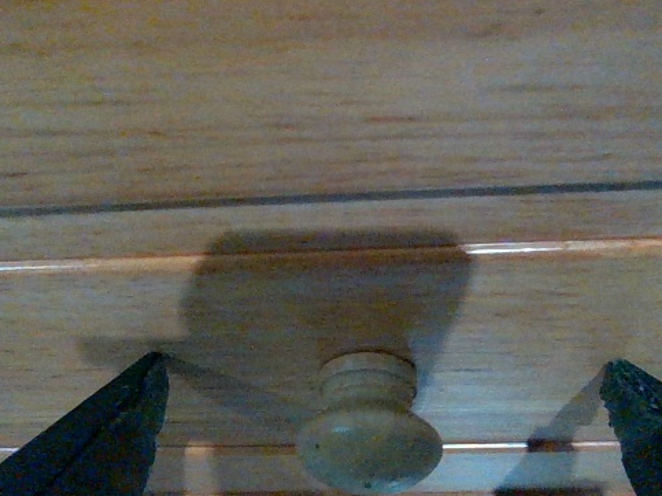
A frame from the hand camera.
does the camera sit more than 3 centimetres from the spot at pixel [326, 159]
(yes/no)
Answer:
yes
How much is the distance from the spot at pixel [204, 263] to the spot at pixel [326, 159]? [cm]
Answer:
2.6 centimetres
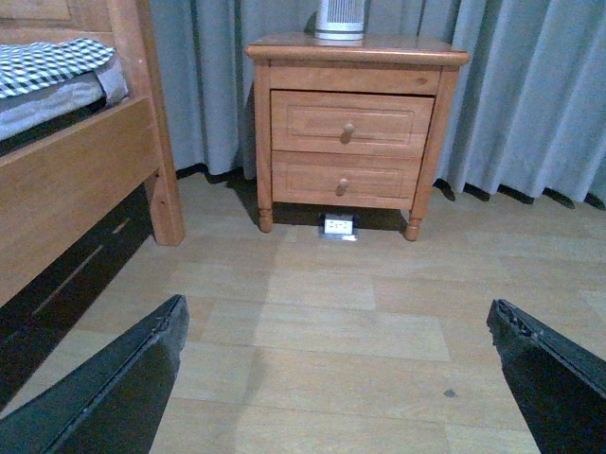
does the camera sit more than 180 centimetres from the spot at pixel [249, 23]
(yes/no)
Answer:
no
How much is the distance from the spot at pixel [67, 96] to the spot at pixel [249, 23]? [cm]
Answer:
57.3 centimetres
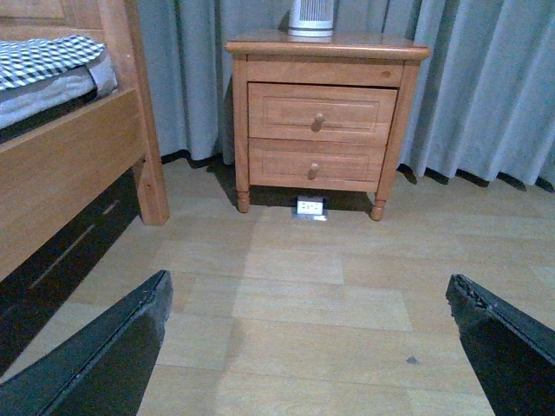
does the camera sit more than 40 centimetres from the spot at pixel [273, 404]
(yes/no)
Answer:
yes
How much is the distance from the spot at pixel [532, 202] to the spot at pixel [552, 315]? [cm]
Answer:
58.7 centimetres
